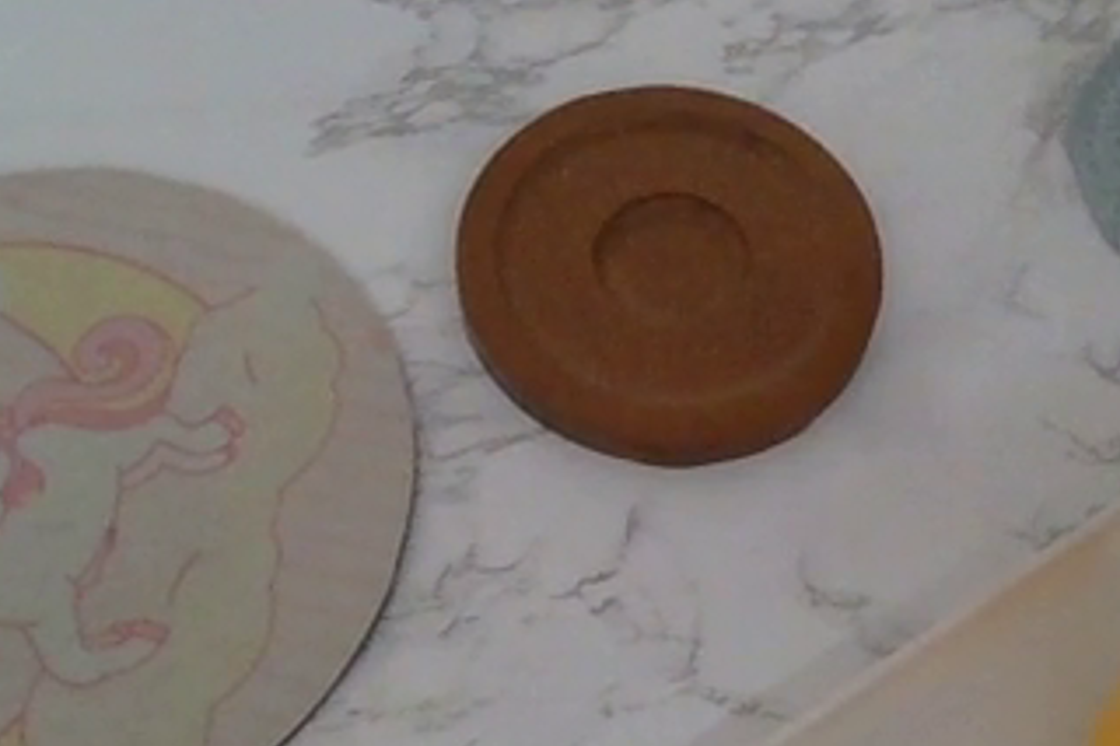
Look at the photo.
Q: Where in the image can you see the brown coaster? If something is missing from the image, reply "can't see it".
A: <670, 271>
